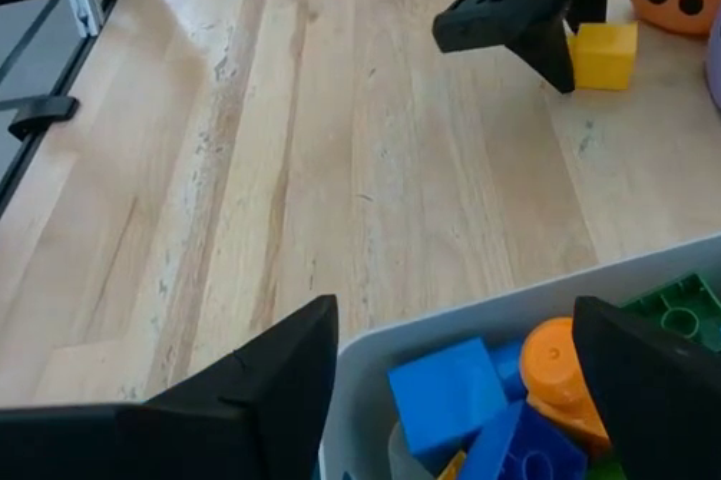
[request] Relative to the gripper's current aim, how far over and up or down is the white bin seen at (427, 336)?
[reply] 0.006 meters to the left / 0.040 meters down
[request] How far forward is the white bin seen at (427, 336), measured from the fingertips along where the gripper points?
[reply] About 0.054 meters
